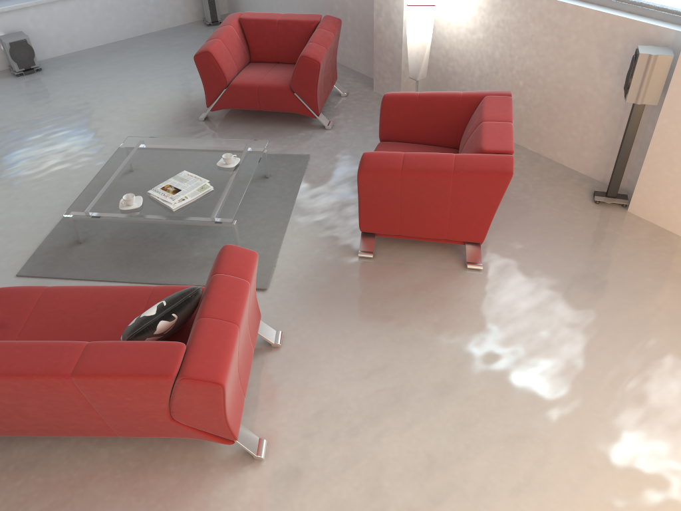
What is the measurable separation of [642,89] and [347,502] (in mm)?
3075

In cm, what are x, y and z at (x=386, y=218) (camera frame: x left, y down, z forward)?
(-30, -24, 383)

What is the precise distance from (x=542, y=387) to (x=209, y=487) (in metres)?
1.73

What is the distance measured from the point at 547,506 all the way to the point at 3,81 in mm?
6766

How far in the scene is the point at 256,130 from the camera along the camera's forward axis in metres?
5.40

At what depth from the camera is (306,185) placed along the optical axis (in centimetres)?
465

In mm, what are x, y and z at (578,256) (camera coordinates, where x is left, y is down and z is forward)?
(-1561, 7, 3873)

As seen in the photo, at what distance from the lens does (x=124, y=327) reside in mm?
2969

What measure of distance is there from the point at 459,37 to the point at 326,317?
2947 millimetres

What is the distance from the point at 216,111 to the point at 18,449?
3716 mm

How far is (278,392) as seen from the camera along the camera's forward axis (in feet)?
10.2

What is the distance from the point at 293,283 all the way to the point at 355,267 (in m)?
0.42

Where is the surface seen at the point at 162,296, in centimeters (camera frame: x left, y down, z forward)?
(94, 22, 312)

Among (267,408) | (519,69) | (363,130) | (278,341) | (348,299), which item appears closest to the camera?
(267,408)

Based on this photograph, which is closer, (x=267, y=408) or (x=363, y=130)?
(x=267, y=408)

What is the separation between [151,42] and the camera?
24.0ft

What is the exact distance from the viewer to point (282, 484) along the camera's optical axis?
270 centimetres

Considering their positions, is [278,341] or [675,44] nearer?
[278,341]

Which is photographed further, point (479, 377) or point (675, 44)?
point (675, 44)

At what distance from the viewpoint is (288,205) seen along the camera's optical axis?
14.6 feet

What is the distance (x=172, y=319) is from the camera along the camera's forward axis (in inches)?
103

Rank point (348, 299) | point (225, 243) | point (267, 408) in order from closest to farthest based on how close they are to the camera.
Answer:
point (267, 408)
point (348, 299)
point (225, 243)

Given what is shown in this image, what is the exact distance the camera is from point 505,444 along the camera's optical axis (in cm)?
282
